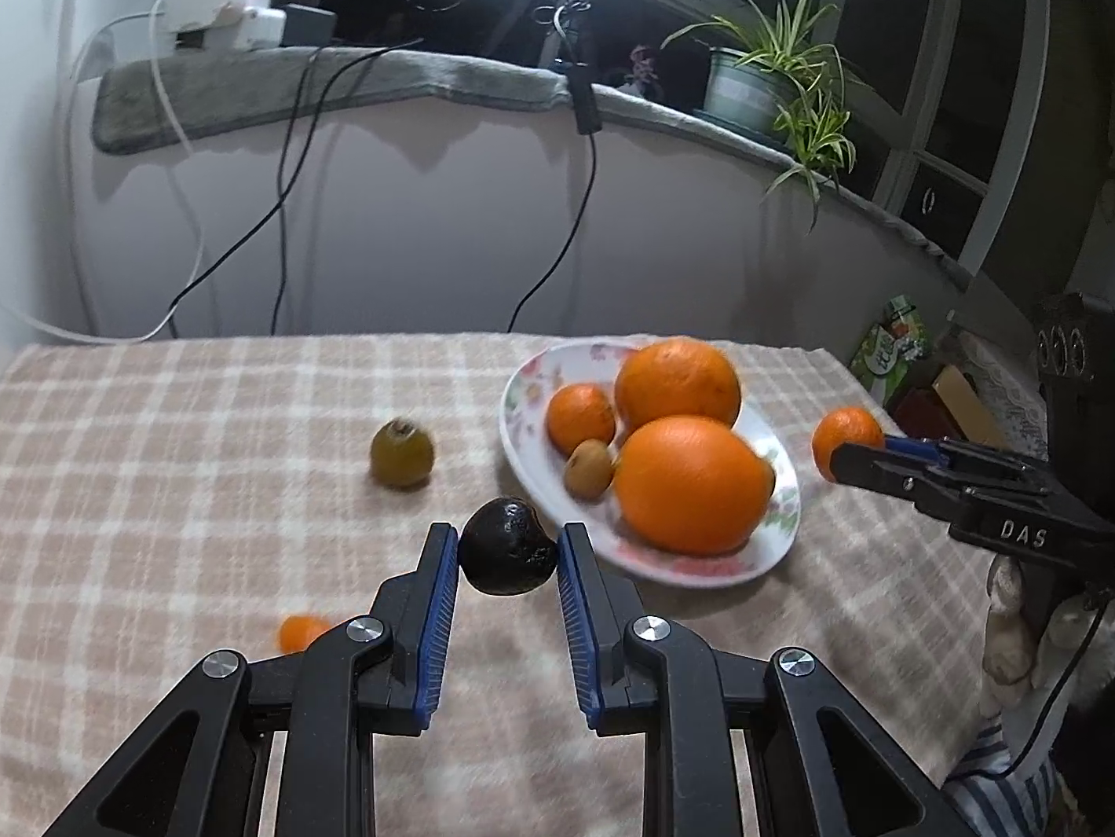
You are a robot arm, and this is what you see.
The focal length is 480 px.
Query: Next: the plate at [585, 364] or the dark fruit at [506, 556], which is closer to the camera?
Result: the dark fruit
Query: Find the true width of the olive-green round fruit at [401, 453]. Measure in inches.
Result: 1.2 in
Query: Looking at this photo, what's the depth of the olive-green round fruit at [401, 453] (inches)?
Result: 8.6 in
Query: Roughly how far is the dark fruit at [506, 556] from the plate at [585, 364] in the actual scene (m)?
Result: 0.202 m
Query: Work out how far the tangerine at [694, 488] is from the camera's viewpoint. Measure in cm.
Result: 19.2 cm
